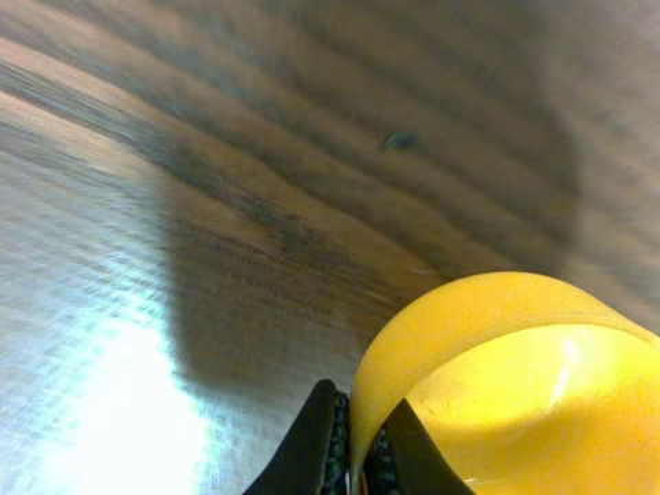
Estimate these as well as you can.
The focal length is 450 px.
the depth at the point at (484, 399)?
That's 4.4in.
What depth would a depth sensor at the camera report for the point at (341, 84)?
It's about 4.1in away.
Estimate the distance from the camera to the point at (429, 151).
I'd say 4.3in.
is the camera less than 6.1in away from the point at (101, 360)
Yep
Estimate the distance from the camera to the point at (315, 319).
It's roughly 4.5in from the lens.
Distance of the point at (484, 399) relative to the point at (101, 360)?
I get 3.7in.
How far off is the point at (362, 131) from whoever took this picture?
That's 4.2in.
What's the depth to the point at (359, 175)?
It's roughly 4.3in from the lens.
